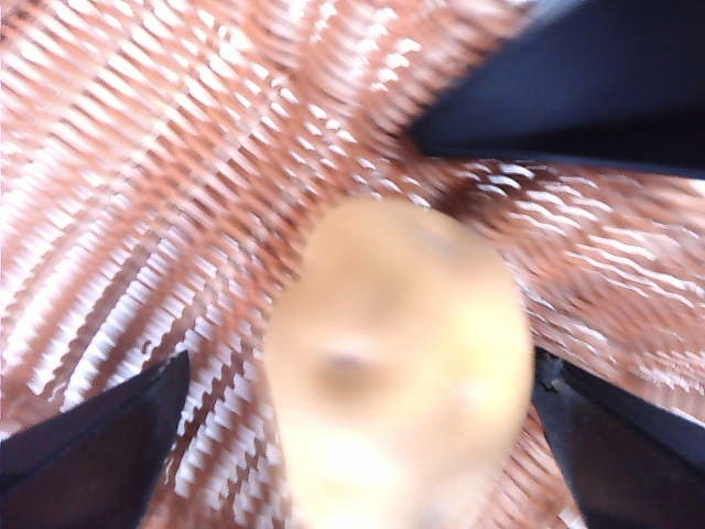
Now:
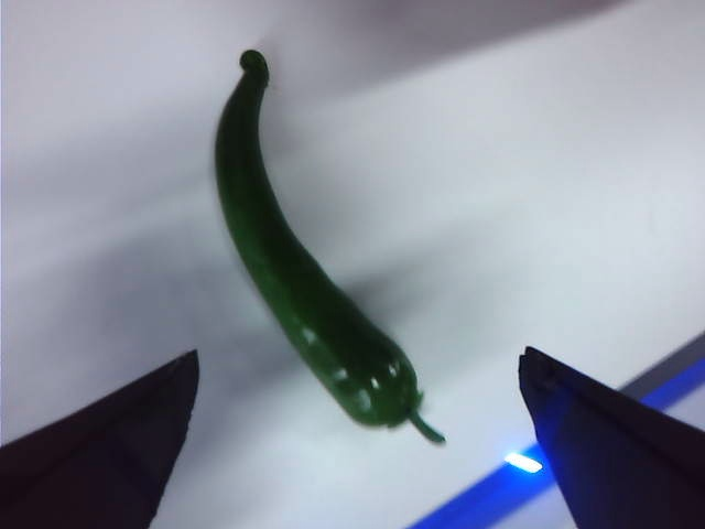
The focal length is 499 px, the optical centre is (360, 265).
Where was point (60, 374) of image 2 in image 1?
out of view
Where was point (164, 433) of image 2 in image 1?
on the gripper
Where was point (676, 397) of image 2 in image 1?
out of view
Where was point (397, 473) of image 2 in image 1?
out of view
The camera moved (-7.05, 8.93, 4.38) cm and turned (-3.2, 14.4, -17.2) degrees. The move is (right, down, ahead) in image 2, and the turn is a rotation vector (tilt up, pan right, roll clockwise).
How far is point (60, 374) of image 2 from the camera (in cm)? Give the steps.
Match in image 1: out of view, so can't triangulate
Depth by eye ≈ 19.2 cm
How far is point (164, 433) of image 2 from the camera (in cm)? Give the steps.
Match in image 1: it moves with the camera, so can't triangulate
Depth by eye ≈ 10.0 cm
